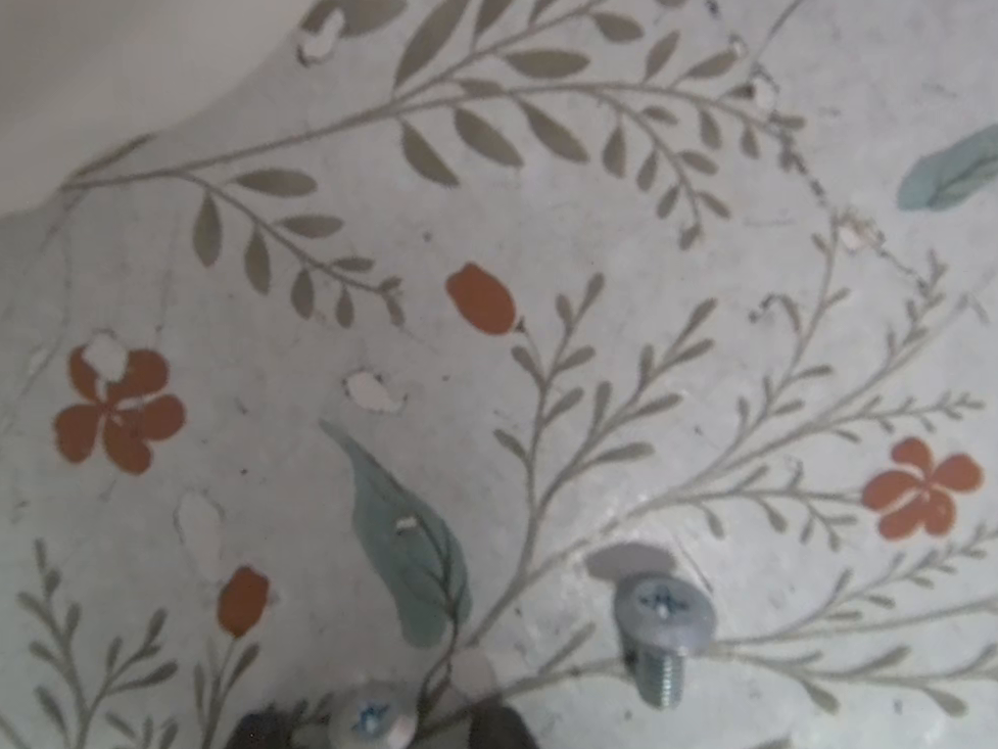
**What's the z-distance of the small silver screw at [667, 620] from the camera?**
91 mm or so.

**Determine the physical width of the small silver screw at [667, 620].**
That'd be about 12 mm.

